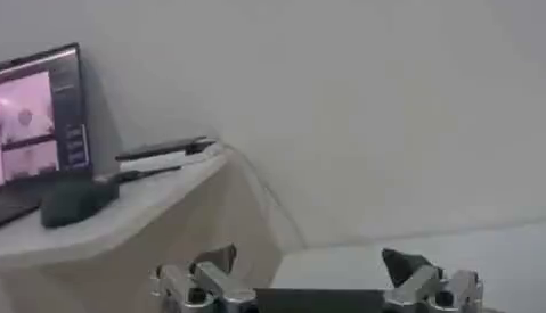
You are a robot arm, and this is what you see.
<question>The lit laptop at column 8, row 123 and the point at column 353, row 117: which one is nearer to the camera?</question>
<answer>The point at column 353, row 117 is closer to the camera.</answer>
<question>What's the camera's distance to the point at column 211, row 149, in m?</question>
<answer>About 0.640 metres.</answer>
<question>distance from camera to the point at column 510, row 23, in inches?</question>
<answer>It's 20.3 inches away.</answer>
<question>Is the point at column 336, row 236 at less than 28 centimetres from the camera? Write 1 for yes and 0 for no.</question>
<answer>0</answer>
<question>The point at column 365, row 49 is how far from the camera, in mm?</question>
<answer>I'd estimate 584 millimetres.</answer>
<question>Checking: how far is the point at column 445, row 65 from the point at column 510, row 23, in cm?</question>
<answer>The distance is about 10.0 centimetres.</answer>
